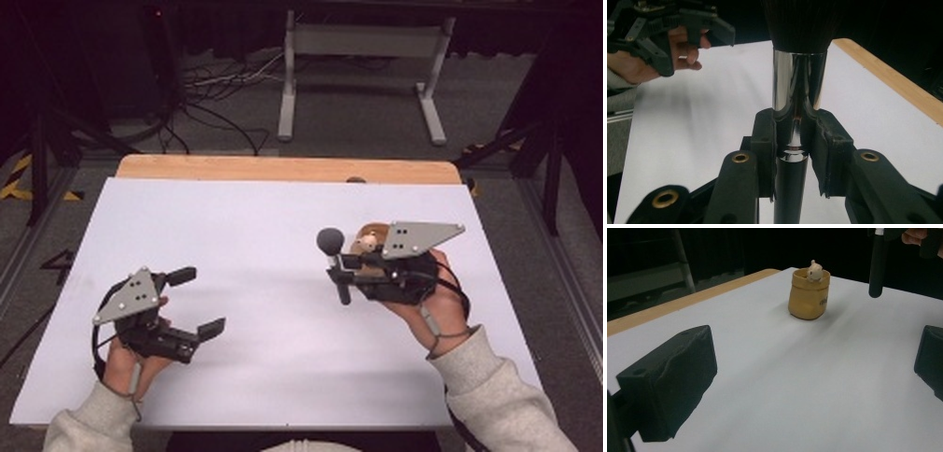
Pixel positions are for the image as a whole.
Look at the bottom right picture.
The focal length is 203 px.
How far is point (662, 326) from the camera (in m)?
0.351
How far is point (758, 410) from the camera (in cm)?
22.2
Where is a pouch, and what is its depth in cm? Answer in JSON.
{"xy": [809, 293], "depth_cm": 36.1}
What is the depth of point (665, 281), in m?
1.529
